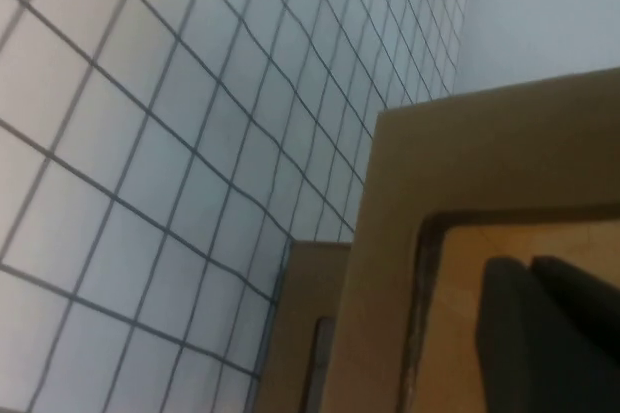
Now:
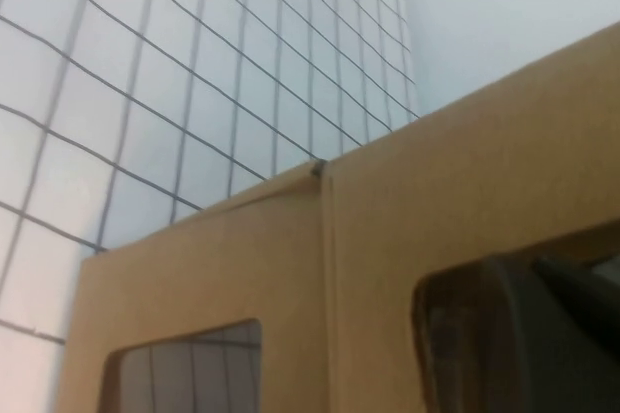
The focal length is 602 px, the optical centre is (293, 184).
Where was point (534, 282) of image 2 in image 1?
on the gripper
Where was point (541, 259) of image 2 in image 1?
on the gripper
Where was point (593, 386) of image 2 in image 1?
on the gripper
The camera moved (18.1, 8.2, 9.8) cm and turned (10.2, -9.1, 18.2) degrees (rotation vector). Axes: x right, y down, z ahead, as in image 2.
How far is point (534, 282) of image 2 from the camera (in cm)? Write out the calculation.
In image 1: it moves with the camera, so can't triangulate
Depth ≈ 9.9 cm
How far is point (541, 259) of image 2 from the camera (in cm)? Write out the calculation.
In image 1: it moves with the camera, so can't triangulate
Depth ≈ 11.2 cm
